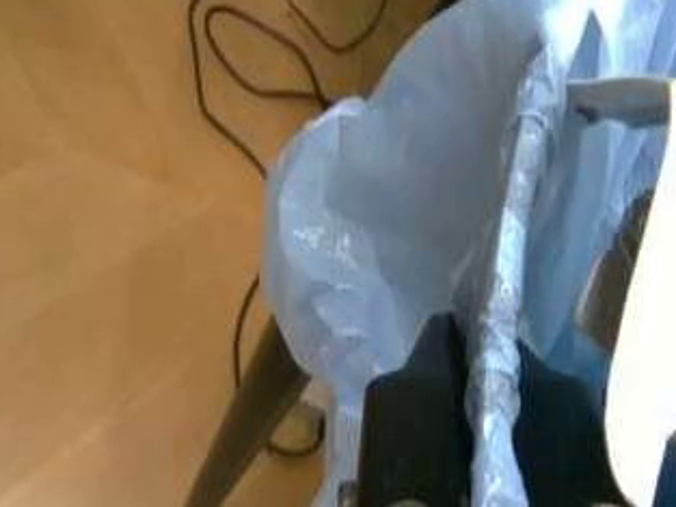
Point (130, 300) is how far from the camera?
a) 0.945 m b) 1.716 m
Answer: a
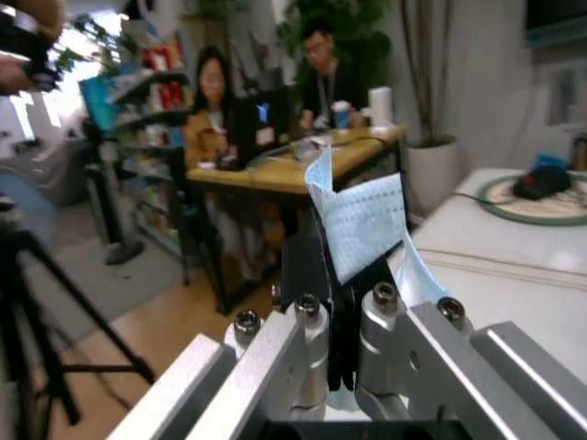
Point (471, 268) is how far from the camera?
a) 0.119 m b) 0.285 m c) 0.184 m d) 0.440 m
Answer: d
